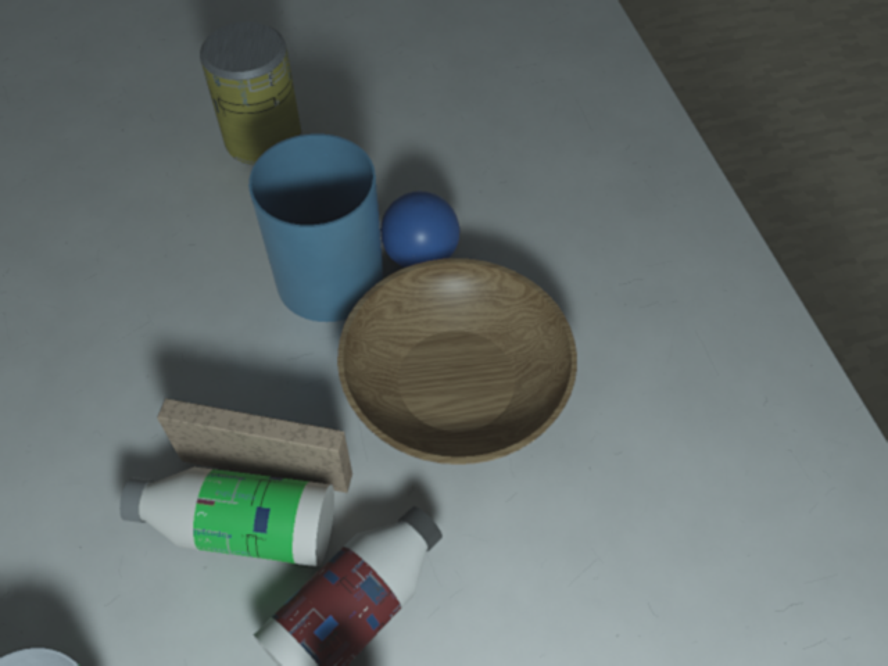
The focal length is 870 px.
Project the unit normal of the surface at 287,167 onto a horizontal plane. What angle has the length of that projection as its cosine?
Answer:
0 deg
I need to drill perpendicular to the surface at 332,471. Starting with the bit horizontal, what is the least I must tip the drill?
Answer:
0 deg
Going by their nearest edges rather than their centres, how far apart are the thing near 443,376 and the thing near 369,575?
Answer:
3.3 cm
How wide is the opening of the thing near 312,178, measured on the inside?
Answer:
9.0 cm
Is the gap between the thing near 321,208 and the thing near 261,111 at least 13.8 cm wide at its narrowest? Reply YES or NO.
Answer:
NO
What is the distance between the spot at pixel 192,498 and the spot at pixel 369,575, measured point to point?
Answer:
13.1 cm
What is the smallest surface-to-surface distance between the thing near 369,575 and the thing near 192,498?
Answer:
0.6 cm
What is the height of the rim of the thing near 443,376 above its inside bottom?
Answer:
3.9 cm
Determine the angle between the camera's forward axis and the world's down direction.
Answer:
33 deg
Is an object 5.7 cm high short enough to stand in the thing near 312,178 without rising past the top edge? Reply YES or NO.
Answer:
YES
